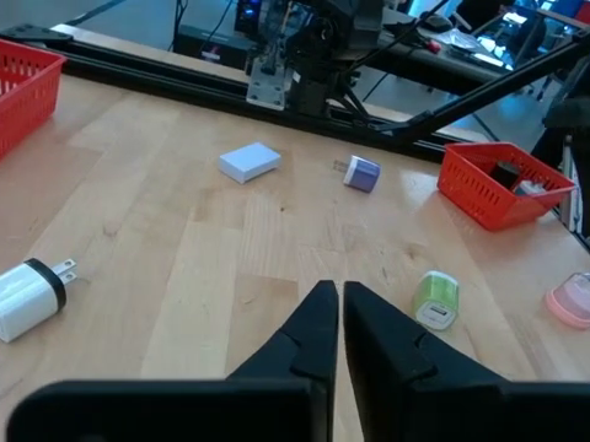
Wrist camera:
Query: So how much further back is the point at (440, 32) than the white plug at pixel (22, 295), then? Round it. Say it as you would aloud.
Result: eighty-three centimetres
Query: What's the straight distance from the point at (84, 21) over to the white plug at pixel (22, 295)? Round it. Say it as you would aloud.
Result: three hundred forty centimetres
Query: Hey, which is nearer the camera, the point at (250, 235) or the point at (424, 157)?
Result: the point at (250, 235)
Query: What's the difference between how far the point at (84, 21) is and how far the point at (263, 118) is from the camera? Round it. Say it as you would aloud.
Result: two hundred forty centimetres
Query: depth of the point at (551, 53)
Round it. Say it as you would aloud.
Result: forty-nine centimetres
